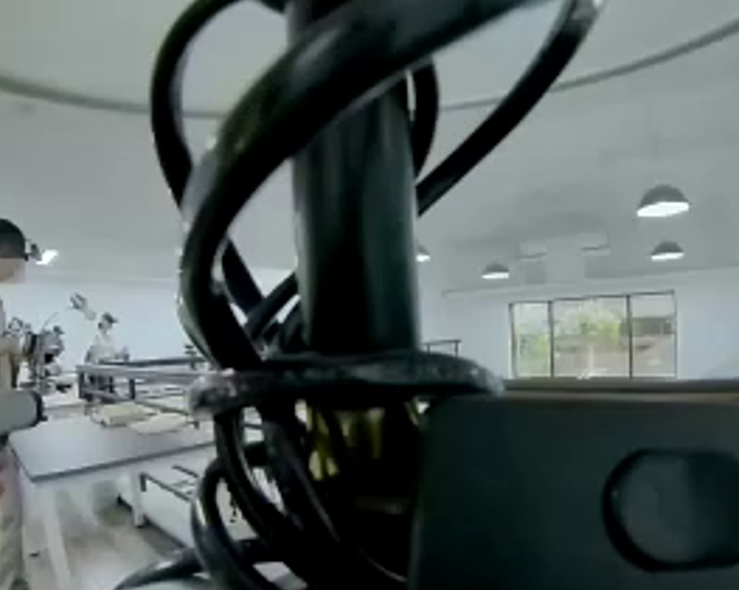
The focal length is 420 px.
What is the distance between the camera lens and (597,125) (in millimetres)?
4090

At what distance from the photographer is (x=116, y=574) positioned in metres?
1.801

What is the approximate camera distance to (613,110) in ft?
12.456

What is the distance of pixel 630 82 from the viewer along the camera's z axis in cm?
336.5

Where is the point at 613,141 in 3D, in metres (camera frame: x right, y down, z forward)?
(2.749, -1.825, 4.307)

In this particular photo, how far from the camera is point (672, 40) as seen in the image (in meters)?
2.770

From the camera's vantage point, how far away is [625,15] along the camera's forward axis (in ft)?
8.721

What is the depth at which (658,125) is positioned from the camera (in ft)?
12.587

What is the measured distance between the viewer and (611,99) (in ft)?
11.959

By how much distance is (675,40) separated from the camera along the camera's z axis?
2.767m
